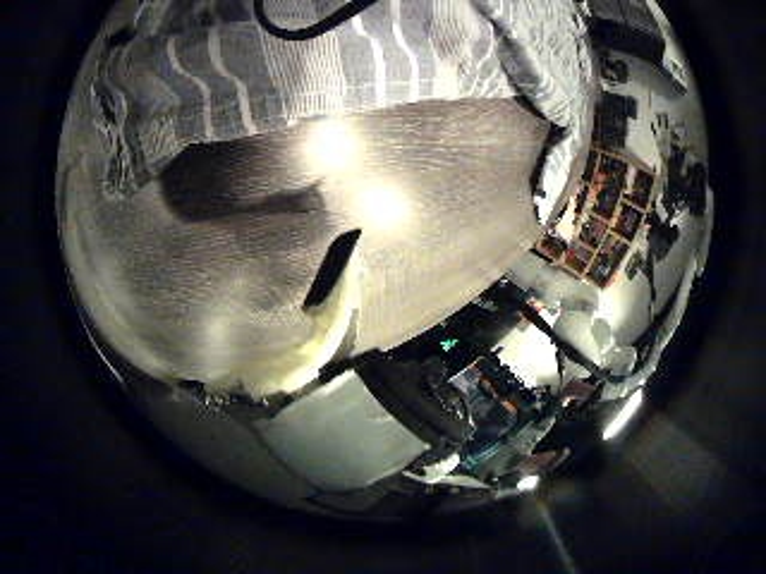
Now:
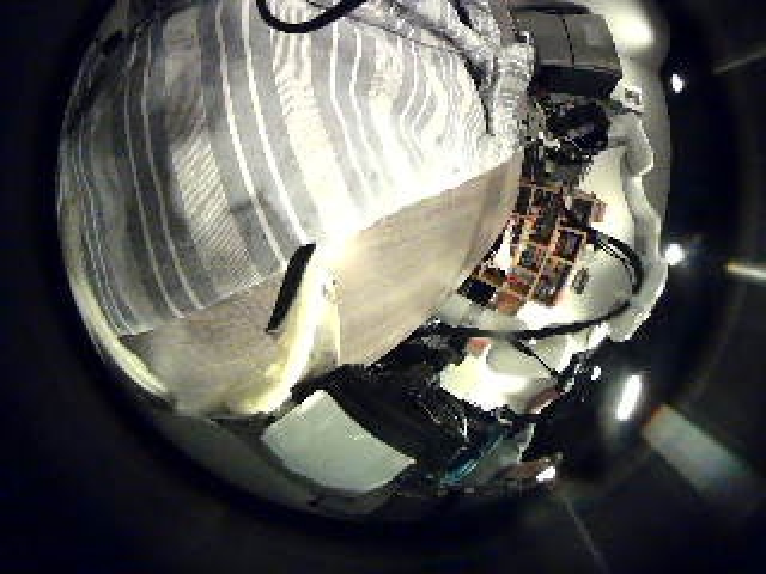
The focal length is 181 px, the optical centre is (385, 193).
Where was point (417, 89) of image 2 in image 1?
out of view
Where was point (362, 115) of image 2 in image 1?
out of view
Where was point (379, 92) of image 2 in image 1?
out of view
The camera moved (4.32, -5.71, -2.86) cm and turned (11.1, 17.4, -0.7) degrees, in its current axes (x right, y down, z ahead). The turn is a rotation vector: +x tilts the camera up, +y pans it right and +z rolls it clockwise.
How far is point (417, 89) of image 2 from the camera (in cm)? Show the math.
Same point in image 1: out of view, so can't triangulate
Estimated depth ≈ 13.8 cm
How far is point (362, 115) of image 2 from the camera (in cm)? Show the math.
Same point in image 1: out of view, so can't triangulate
Estimated depth ≈ 11.0 cm
